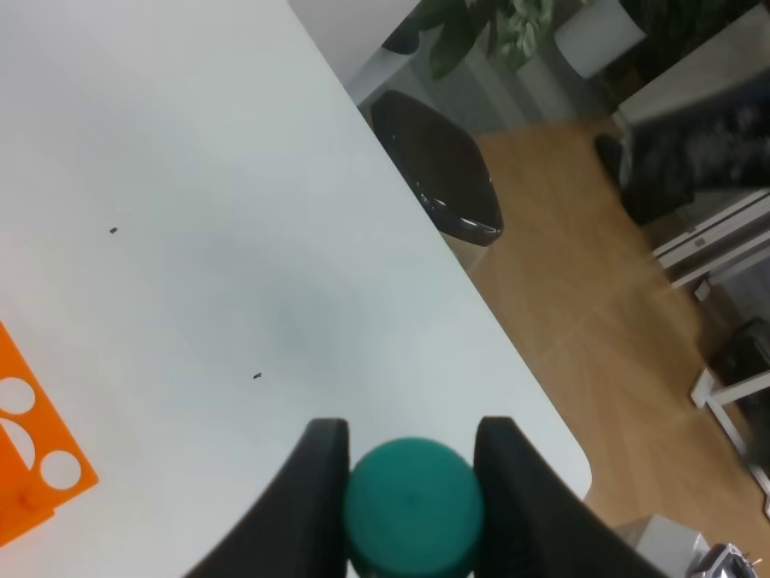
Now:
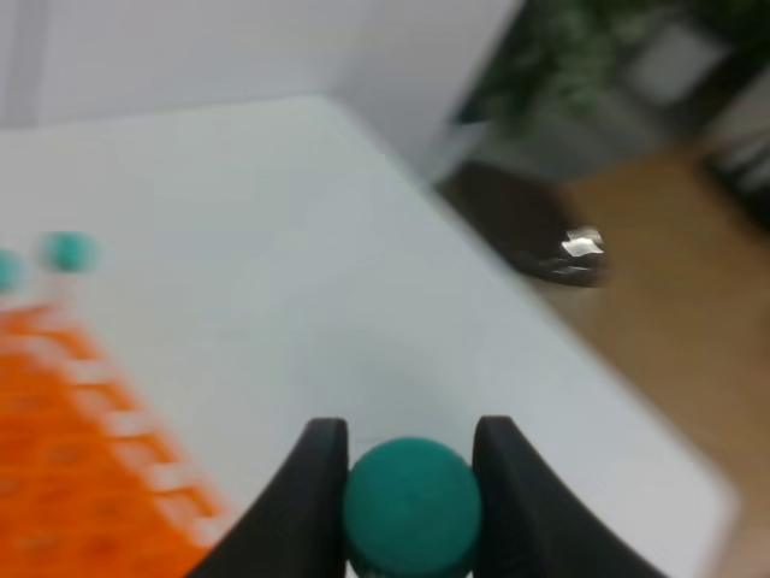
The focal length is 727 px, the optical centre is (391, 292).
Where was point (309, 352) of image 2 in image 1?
[211, 207]
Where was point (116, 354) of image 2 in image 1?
out of view
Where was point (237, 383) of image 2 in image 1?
[114, 230]
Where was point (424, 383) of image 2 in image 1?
[342, 268]
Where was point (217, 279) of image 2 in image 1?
[98, 90]
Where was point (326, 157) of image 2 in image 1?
out of view
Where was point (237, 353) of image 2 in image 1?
[117, 191]
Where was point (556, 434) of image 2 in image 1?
[473, 346]
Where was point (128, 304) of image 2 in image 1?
out of view
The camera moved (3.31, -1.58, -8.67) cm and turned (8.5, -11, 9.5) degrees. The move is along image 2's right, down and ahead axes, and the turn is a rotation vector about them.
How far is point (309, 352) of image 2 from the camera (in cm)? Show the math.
Match in image 1: (211, 207)
Lens distortion: small
Without the rotation = (211, 207) rotated by (-8.5, 11, -9.5) degrees = (352, 334)
Shift in x = 352 − 309 = 43 px
Pixels from centre = 352 − 391 = -39 px
Depth = (focal length × move right − pixels from centre × move ahead) ÷ shift = (727 × 3.31 − (-39) × (-8.67)) ÷ 43 = (2406.37 − 338.13) ÷ 43 = 2068.24 ÷ 43 = 48.1 cm
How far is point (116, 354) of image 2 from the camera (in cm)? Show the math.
Match in image 1: out of view, so can't triangulate
Estimated depth ≈ 41.7 cm
